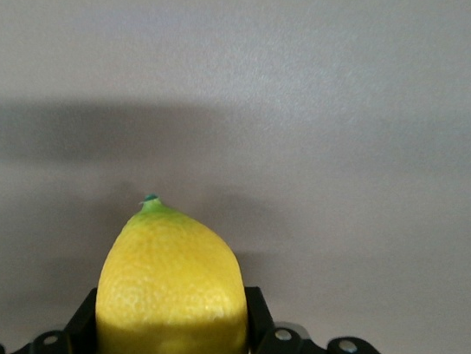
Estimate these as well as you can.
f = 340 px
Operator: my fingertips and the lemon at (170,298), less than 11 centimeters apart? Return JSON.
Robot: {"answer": true}
